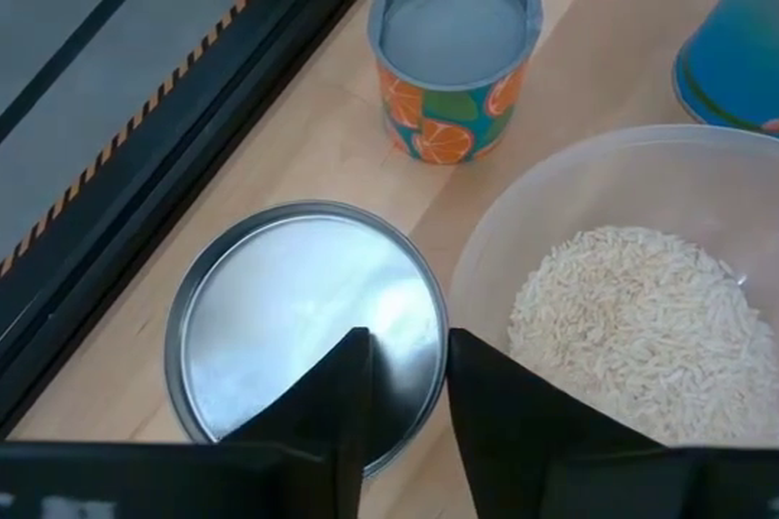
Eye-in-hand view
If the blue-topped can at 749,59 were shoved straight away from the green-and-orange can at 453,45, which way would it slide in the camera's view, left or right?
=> right
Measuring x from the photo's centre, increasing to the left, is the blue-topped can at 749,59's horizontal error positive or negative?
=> negative
